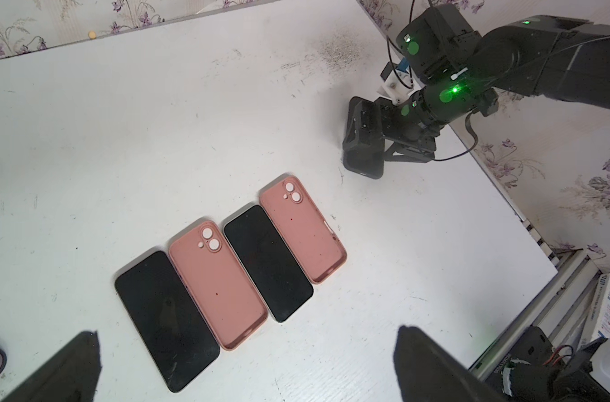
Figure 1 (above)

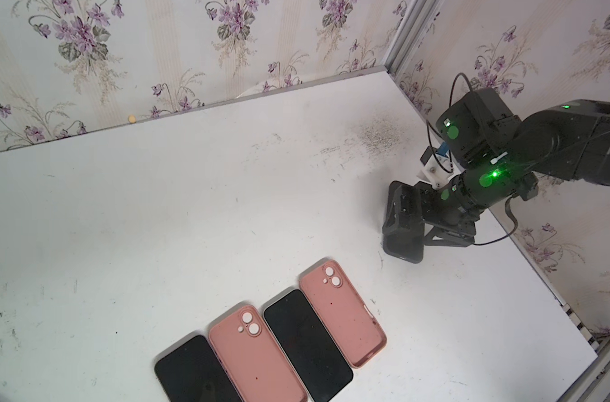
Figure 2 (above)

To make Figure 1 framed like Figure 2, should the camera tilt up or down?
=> Up.
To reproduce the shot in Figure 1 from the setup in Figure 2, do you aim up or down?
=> Down.
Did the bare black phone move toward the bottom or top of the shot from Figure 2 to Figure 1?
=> Top.
